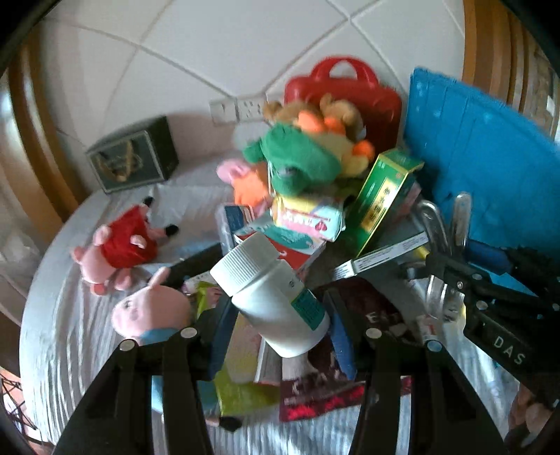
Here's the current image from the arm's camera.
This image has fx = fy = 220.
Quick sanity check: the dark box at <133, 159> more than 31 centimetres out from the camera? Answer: yes
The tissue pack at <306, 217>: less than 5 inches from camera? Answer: no
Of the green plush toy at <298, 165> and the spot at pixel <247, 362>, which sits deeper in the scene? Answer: the green plush toy at <298, 165>
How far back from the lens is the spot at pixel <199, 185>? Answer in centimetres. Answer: 51.2 centimetres
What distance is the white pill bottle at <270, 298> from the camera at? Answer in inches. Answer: 3.5 inches
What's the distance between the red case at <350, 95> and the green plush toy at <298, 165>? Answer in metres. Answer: 0.302 metres
